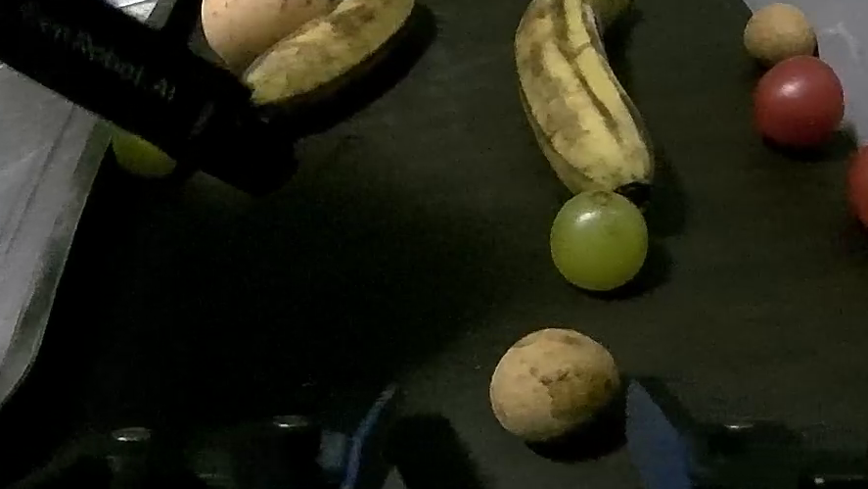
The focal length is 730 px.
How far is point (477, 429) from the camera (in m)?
0.17
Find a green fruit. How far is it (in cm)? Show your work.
Pixel: (599, 241)
Edge pixels: (599, 190), (599, 291)
Size in pixels = 291 − 190 = 101 px
True size ≈ 2.6 cm
Distance = focal length × true size ÷ size in pixels = 730 × 2.6 ÷ 101 = 18.8 cm
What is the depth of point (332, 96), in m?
0.28
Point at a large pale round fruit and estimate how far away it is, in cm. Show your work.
Pixel: (555, 378)
Edge pixels: (494, 413), (608, 352)
Size in pixels = √((608 − 494)² + (413 − 352)²) = 129 px
True size ≈ 2.9 cm
Distance = focal length × true size ÷ size in pixels = 730 × 2.9 ÷ 129 = 16.4 cm
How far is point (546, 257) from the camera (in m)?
0.21
